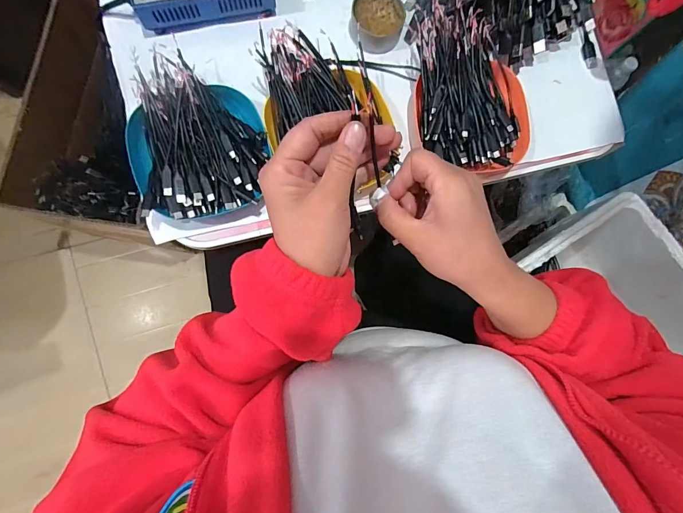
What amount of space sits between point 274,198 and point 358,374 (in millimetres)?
145

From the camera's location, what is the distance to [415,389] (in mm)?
253

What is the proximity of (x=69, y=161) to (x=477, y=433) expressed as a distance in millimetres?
890

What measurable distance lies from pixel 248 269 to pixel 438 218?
141 millimetres

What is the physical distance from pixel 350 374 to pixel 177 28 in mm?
427

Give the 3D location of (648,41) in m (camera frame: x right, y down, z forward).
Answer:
(0.659, -0.457, 0.742)

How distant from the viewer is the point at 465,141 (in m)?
0.40

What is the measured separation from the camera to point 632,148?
68.9 centimetres

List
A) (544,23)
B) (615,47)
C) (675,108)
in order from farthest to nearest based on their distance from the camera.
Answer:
1. (615,47)
2. (675,108)
3. (544,23)

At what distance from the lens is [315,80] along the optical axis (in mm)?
395

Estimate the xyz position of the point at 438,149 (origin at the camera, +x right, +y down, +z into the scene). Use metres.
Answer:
(0.113, -0.122, 0.408)

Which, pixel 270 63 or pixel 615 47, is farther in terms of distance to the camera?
pixel 615 47

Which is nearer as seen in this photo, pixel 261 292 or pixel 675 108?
pixel 261 292

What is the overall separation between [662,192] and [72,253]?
1.28 m

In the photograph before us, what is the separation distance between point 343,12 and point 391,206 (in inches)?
12.60

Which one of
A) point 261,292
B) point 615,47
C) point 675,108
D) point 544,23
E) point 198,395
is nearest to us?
point 261,292

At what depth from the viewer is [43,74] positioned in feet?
2.27

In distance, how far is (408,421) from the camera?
0.23m

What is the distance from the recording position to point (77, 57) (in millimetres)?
738

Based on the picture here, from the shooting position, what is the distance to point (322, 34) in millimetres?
405

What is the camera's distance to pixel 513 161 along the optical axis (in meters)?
0.41

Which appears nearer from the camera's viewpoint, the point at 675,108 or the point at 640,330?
the point at 640,330

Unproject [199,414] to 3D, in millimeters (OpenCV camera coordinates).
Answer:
(-104, 117, 265)
